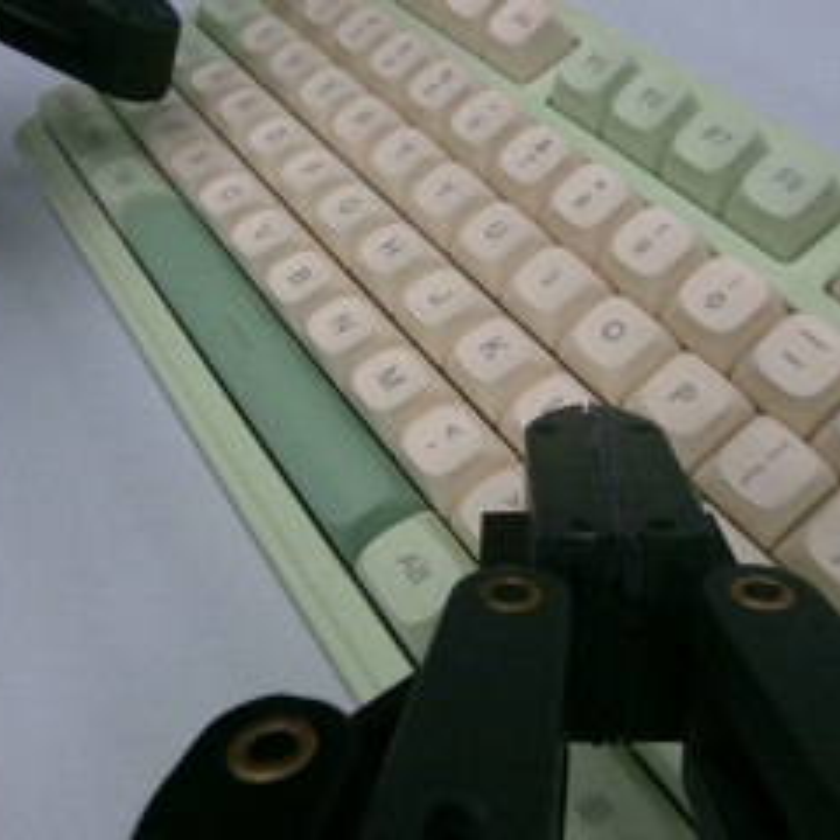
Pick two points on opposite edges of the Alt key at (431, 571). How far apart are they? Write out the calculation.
Real size: about 1.6 cm
Endpoints: (381, 609), (460, 550)
Size in the image = sqrt((460 - 381)^2 + (609 - 550)^2) = 99 px
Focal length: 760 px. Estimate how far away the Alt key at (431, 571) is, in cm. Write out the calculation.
Distance from the camera = focal length * real size / size in the image = 760 * 1.6 / 99 = 12.3 cm
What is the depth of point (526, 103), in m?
0.187
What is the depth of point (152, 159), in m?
0.206
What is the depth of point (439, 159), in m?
0.178
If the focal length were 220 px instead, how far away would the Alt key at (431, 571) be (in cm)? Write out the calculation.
Distance from the camera = focal length * real size / size in the image = 220 * 1.6 / 99 = 3.6 cm
